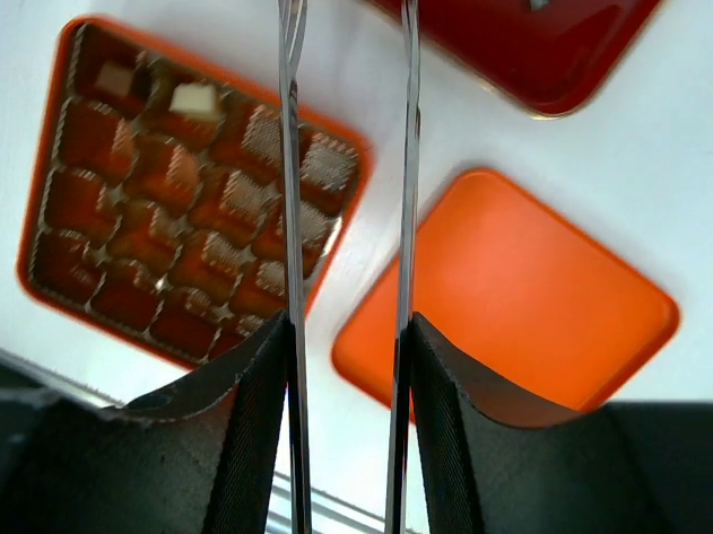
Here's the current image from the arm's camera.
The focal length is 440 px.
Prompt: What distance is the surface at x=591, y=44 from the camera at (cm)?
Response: About 25.6cm

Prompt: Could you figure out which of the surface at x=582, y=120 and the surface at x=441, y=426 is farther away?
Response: The surface at x=582, y=120

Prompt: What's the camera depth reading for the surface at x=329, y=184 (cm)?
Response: About 27.8cm

